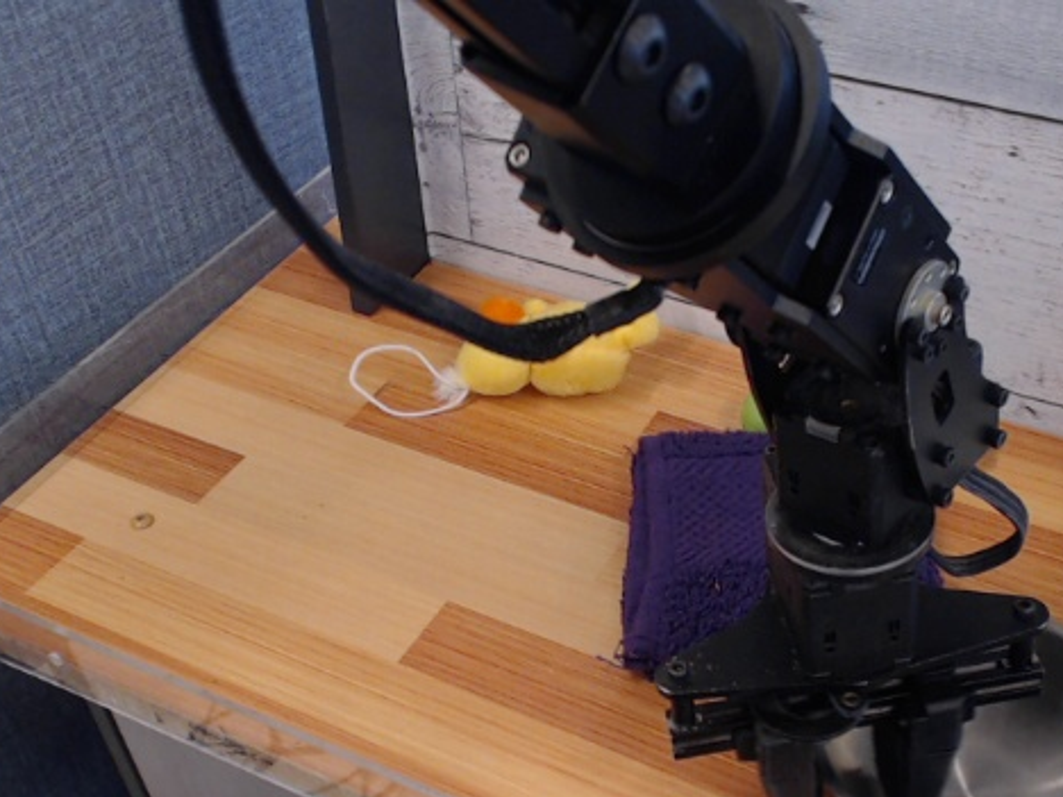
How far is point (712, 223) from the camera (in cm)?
21.4
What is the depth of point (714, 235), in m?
0.209
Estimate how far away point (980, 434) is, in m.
0.312
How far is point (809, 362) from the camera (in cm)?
27.8
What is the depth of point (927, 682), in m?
0.362
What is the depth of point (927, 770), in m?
0.373
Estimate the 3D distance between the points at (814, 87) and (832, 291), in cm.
4.7
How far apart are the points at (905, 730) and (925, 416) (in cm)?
11.5
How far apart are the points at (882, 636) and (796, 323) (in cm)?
11.9
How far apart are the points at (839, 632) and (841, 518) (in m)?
0.037
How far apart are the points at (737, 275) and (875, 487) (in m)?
0.083
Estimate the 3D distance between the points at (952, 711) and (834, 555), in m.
0.069
